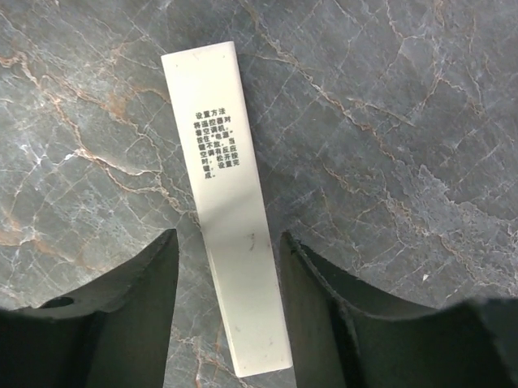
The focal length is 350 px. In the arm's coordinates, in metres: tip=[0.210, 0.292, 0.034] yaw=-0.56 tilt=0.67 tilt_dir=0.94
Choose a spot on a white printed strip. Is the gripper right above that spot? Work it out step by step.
White printed strip: pixel (202, 69)
Spot straight below the gripper: (228, 231)
Error right in the picture ≈ -0.010 m
Error up in the picture ≈ 0.067 m
Picture right, in the arm's axes = (cos(yaw), sin(yaw)) = (cos(-0.56), sin(-0.56)) = (0.847, -0.531)
Picture up, in the arm's axes = (-sin(yaw), cos(yaw)) = (0.531, 0.847)
Move = error right × picture right + error up × picture up = -0.010 × (0.847, -0.531) + 0.067 × (0.531, 0.847) = (0.027, 0.062) m
Goal = tip + move = (0.210, 0.292) + (0.027, 0.062) = (0.237, 0.354) m
Distance to move = √(0.027² + 0.062²) = 0.068 m
Lined up (within 0.02 m)? 0.068 ≥ 0.02, so no
